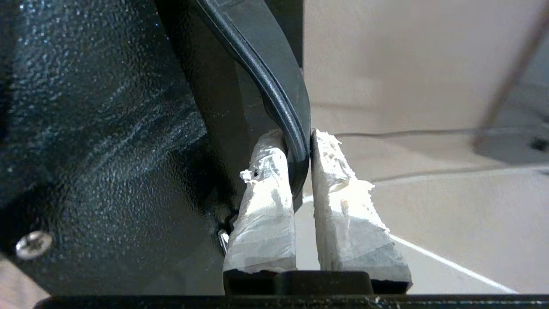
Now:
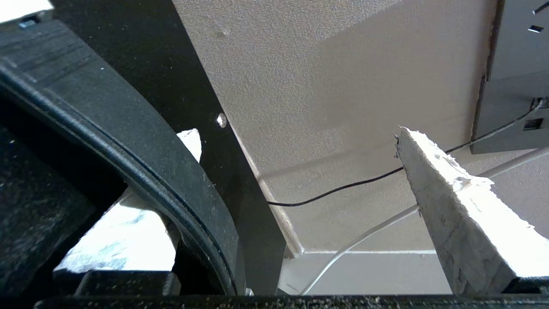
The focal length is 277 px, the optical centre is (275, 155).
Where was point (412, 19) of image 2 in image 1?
[363, 16]
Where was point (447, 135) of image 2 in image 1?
[377, 128]
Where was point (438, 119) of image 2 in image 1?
[371, 110]
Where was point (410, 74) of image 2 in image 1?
[355, 63]
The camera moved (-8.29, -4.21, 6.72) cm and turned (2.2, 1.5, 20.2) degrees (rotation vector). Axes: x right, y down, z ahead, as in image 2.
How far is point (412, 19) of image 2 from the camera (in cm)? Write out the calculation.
Match in image 1: (363, 16)
Lens distortion: small
With the camera's turn undone = (363, 16) rotated by (-2.2, -1.5, -20.2) degrees = (304, 10)
Parallax in x = 304 - 412 = -108 px
Pixels from centre = 304 - 275 = 29 px
Depth = (focal length * move right - pixels from centre * move ahead) / parallax = (277 * (-8.29) - 29 * 6.72) / (-108) = (-2296.33 - 194.88) / (-108) = -2491.21 / (-108) = 23.1 cm
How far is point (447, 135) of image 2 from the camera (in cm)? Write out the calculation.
Match in image 1: (377, 128)
Lens distortion: small
With the camera's turn undone = (377, 128) rotated by (-2.2, -1.5, -20.2) degrees = (355, 107)
Parallax in x = 355 - 447 = -92 px
Pixels from centre = 355 - 275 = 80 px
Depth = (focal length * move right - pixels from centre * move ahead) / parallax = (277 * (-8.29) - 80 * 6.72) / (-92) = (-2296.33 - 537.6) / (-92) = -2833.93 / (-92) = 30.8 cm
